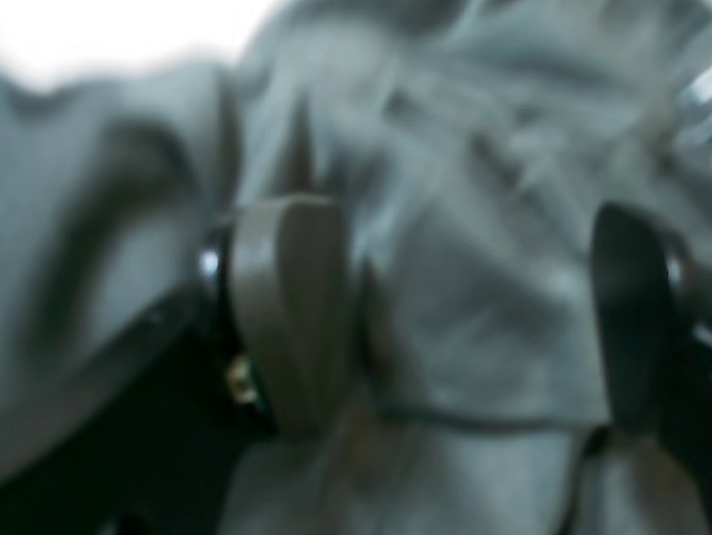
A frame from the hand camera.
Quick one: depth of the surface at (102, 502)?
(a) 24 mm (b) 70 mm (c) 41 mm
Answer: (b)
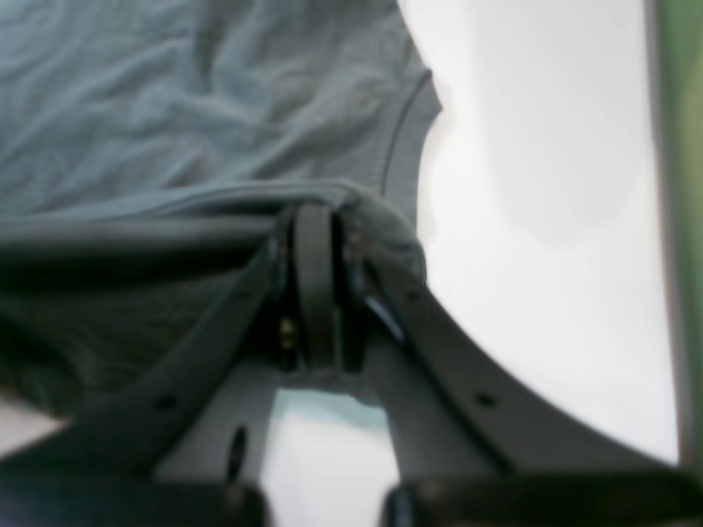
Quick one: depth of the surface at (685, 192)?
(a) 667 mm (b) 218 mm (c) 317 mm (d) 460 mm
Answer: (b)
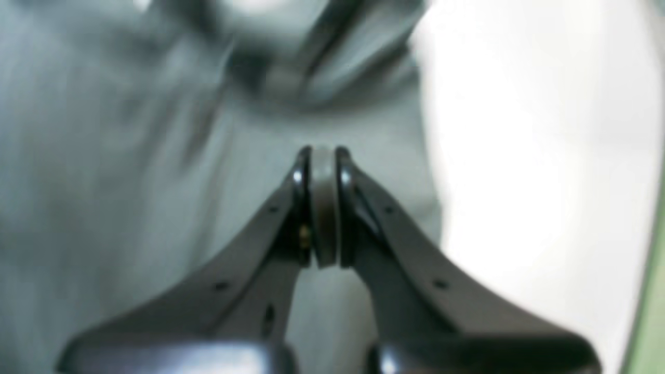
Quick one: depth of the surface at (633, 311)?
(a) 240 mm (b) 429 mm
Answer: (a)
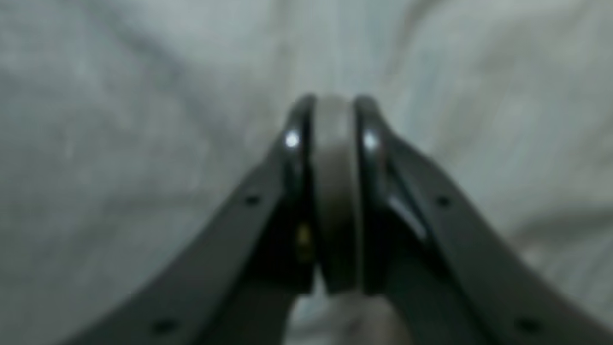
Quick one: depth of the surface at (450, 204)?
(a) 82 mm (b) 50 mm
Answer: (a)
